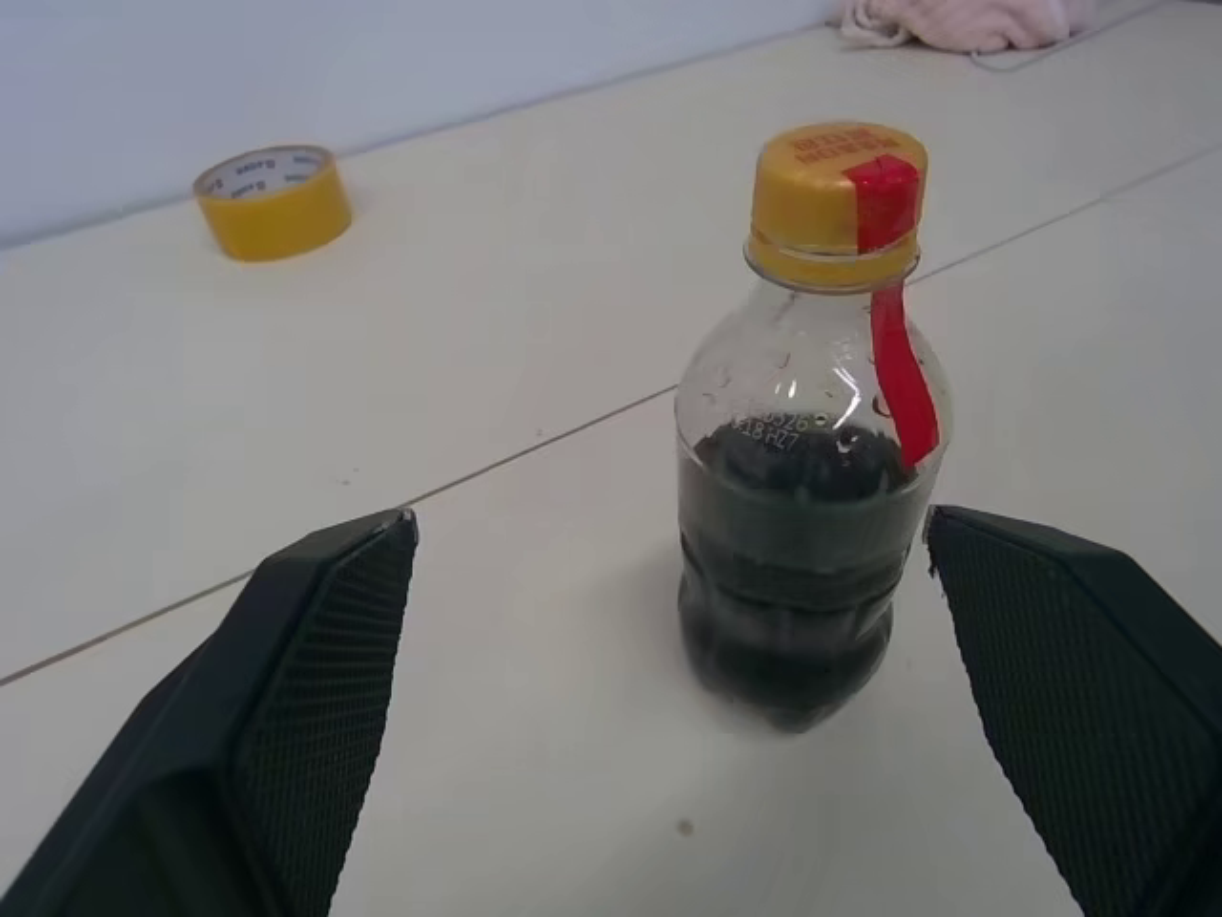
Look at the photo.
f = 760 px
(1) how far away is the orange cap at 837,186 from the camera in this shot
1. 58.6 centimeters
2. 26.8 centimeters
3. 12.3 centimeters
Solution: 3
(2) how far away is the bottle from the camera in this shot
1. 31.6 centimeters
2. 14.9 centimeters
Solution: 2
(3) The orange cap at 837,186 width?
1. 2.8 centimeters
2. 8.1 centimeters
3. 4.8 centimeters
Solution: 1
